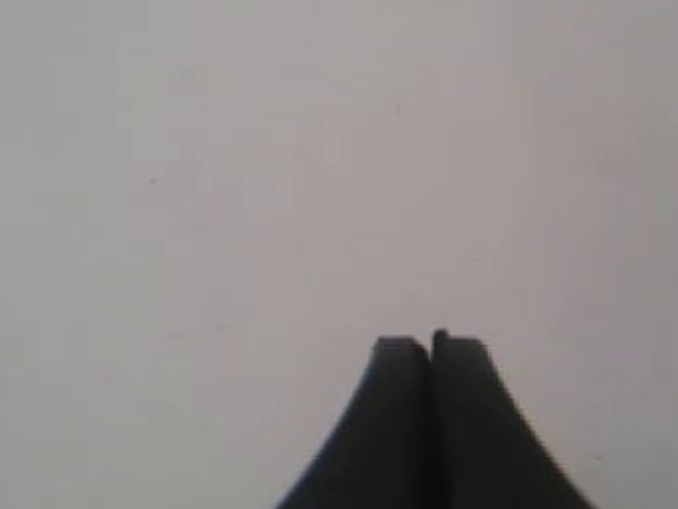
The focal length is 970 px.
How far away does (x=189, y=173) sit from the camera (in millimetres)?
322

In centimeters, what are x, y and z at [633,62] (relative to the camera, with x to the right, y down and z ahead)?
(10.7, -7.0, 34.5)

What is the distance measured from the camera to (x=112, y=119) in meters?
0.342

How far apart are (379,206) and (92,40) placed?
14.4cm

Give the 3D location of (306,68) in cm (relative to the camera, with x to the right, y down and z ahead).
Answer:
(-1.2, -6.8, 35.5)

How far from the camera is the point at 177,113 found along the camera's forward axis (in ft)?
1.124

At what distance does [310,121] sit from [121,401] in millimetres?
117

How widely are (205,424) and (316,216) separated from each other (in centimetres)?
7.6

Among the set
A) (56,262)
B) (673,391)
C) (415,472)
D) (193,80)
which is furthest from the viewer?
(193,80)

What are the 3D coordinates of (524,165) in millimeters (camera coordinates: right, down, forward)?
(60, -29, 313)

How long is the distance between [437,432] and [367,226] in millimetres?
207

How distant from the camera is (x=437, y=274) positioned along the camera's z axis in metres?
0.286

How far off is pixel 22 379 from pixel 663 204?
191 millimetres

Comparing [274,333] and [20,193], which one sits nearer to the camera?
[274,333]

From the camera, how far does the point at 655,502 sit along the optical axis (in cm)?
23.4

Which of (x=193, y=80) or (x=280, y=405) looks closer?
(x=280, y=405)

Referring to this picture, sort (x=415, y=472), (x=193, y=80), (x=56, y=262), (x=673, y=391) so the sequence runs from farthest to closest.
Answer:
(x=193, y=80) > (x=56, y=262) > (x=673, y=391) > (x=415, y=472)

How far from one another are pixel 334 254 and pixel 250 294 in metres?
0.027

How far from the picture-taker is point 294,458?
25.0cm

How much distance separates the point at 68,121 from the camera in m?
0.343

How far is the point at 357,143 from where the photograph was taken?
32.6cm

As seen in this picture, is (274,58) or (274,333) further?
(274,58)

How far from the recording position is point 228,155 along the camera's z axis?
0.326 meters
